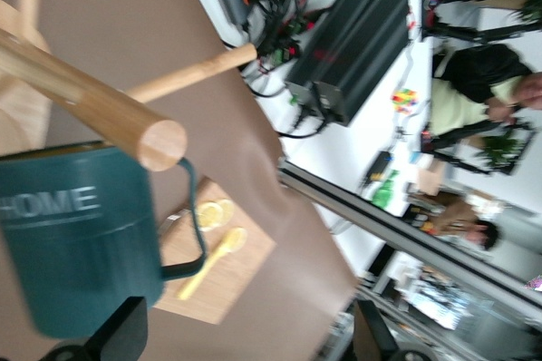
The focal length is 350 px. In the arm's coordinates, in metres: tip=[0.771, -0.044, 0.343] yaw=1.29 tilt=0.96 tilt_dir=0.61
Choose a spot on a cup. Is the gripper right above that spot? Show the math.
Cup: pixel (72, 204)
Spot straight below the gripper: (155, 239)
Gap right in the picture ≈ -0.032 m
Gap up in the picture ≈ 0.045 m
Picture right, in the arm's axes = (cos(yaw), sin(yaw)) = (cos(1.29), sin(1.29)) = (0.277, 0.961)
Picture up, in the arm's axes = (-sin(yaw), cos(yaw)) = (-0.961, 0.277)
Move = gap right × picture right + gap up × picture up = -0.032 × (0.277, 0.961) + 0.045 × (-0.961, 0.277) = (-0.052, -0.018) m
Goal = tip + move = (0.771, -0.044) + (-0.052, -0.018) = (0.719, -0.062) m
Length of the move = √((-0.052)² + (-0.018)²) = 0.055 m
Lined up (within 0.02 m)? 0.055 ≥ 0.02, so no
